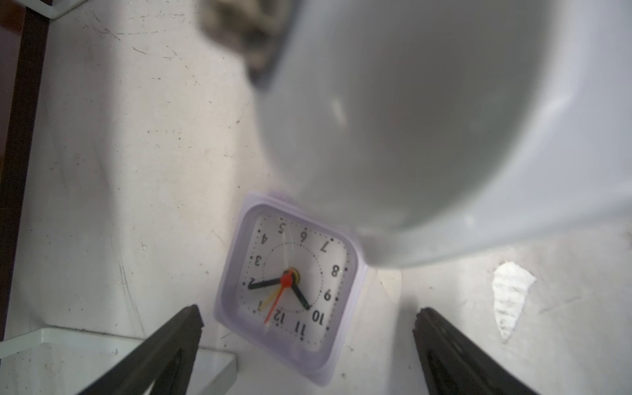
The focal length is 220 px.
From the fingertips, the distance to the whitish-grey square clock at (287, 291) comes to 15 mm.
